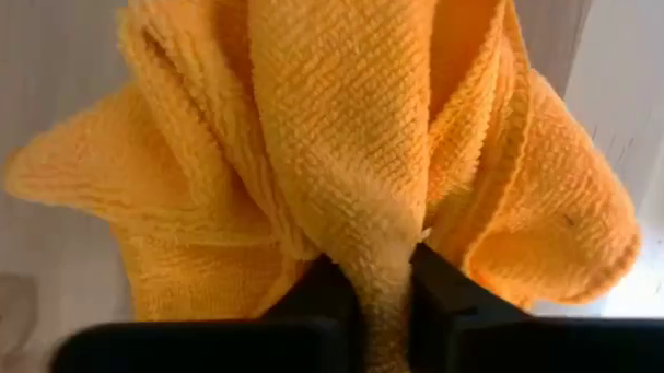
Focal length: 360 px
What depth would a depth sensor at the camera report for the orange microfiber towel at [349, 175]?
73 millimetres
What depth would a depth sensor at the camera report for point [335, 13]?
68 millimetres
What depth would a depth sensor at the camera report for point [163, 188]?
79 millimetres
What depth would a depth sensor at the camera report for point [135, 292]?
92 millimetres
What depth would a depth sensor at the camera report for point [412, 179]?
75 millimetres
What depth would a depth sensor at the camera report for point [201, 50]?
71 millimetres
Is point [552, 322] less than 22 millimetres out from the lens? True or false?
False
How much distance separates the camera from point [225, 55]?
75 millimetres
